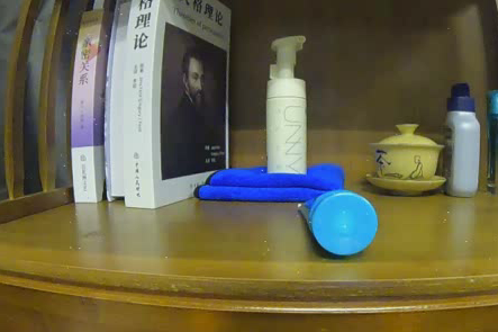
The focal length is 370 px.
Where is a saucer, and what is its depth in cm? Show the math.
Location: (406, 187)
Edge pixels: (372, 185), (442, 185)
Span in the image = 442 − 372 = 70 px
Physical span ≈ 7.5 cm
Depth = focal length × physical span / span in the image = 370 × 7.5 / 70 = 39.6 cm
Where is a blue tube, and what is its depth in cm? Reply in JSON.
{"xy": [341, 221], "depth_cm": 16.6}
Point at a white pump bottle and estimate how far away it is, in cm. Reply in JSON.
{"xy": [286, 110], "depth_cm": 37.1}
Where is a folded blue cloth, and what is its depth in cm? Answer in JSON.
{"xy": [270, 184], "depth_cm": 34.1}
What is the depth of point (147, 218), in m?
0.263
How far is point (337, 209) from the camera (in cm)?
16.6
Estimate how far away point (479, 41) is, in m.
0.434
